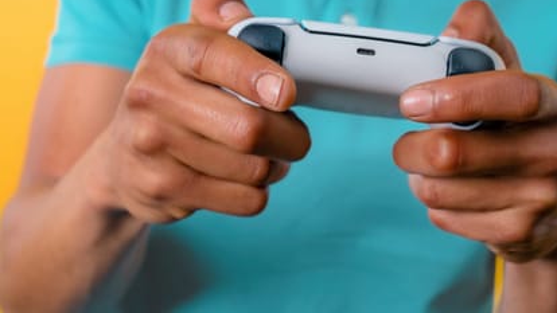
the white game controller seen at (361, 61) overall length (millimetres) = 153
